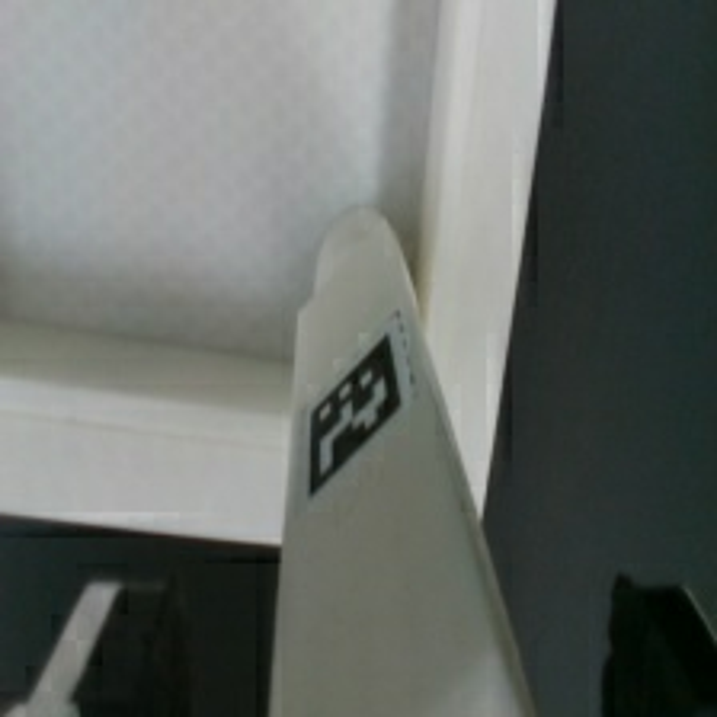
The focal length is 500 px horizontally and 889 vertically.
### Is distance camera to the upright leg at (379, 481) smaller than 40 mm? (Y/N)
N

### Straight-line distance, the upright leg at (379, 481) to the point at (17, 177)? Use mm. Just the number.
148

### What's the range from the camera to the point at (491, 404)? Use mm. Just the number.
168

